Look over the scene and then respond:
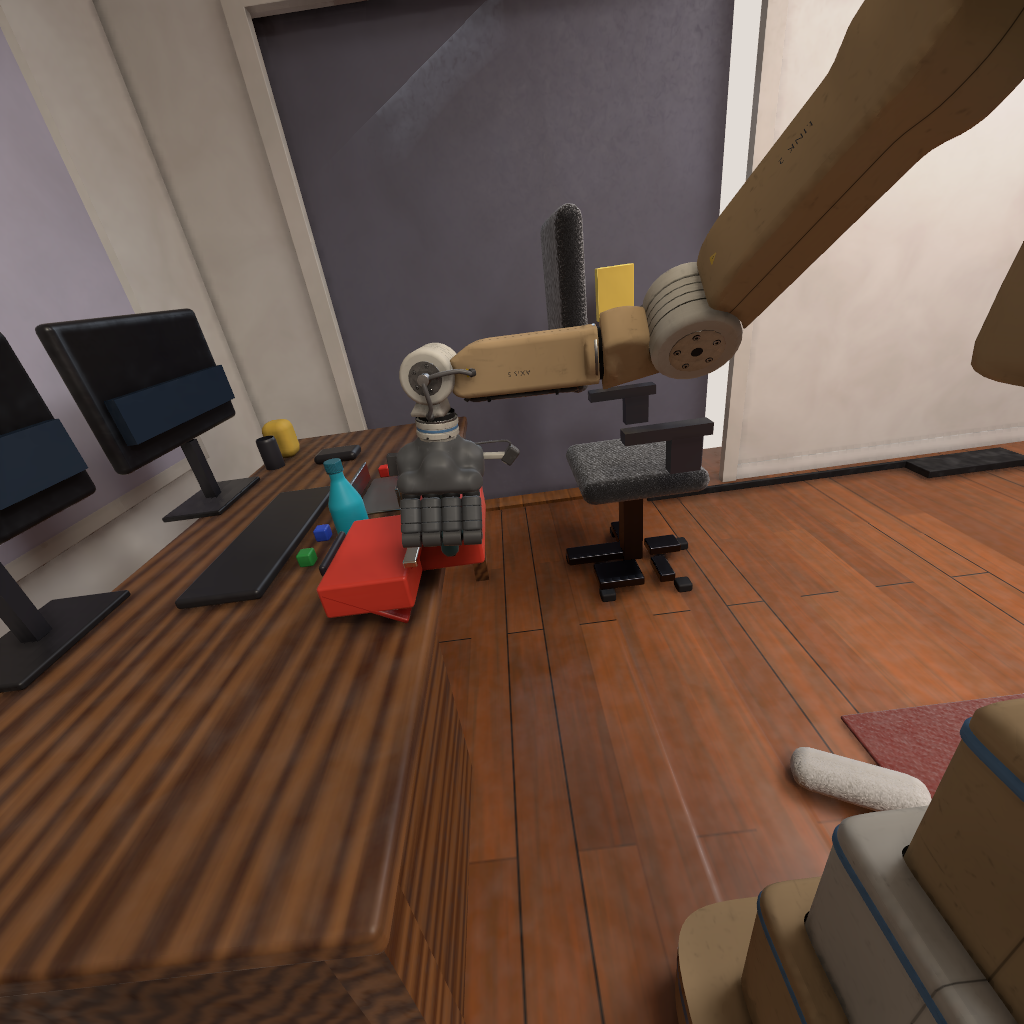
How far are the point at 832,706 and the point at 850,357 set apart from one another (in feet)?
6.229

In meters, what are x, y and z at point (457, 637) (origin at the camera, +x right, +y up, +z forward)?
(-0.211, -0.485, 1.762)

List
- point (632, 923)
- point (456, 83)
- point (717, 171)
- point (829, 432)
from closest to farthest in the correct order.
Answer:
1. point (632, 923)
2. point (456, 83)
3. point (717, 171)
4. point (829, 432)

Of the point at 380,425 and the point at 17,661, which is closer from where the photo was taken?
the point at 17,661

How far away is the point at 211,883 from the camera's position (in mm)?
432

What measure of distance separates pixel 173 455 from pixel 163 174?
122.5cm

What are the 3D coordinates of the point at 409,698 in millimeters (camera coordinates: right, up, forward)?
(-134, -244, 596)

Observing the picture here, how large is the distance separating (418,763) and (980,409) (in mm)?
3410

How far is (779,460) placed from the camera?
259.2cm

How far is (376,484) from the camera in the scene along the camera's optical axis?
49.29 inches

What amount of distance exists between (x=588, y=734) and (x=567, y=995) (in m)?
0.551

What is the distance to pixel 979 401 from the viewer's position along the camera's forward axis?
2.491m

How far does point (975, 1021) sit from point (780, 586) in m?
1.618

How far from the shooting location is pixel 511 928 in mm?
959

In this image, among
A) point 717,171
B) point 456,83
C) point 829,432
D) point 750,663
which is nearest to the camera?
point 750,663

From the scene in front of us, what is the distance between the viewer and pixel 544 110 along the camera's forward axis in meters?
1.939

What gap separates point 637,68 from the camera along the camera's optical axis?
1890 mm

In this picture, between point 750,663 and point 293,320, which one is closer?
point 750,663

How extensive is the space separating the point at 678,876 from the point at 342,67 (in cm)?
293.4

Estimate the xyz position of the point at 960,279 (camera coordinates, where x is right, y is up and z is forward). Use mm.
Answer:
(2167, 1123, 2204)

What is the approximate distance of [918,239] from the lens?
2117 millimetres

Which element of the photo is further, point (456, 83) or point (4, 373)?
point (456, 83)

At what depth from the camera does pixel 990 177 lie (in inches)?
79.41
